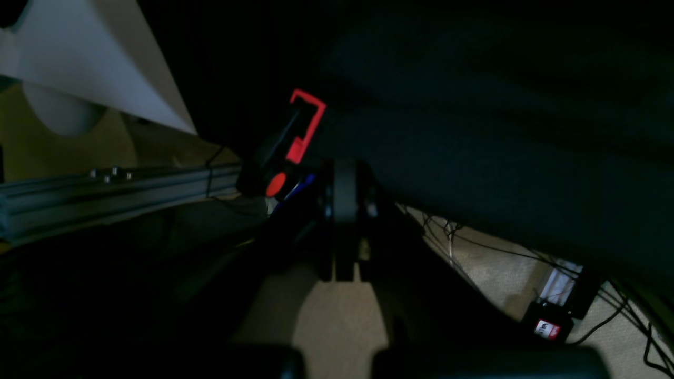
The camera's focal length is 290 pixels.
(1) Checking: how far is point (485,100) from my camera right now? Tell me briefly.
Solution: The estimated depth of point (485,100) from the camera is 18.7 cm.
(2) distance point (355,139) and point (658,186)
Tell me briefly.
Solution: The direct distance between point (355,139) and point (658,186) works out to 18.7 cm.
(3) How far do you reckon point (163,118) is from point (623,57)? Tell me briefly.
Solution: The distance separating point (163,118) and point (623,57) is roughly 38.8 cm.
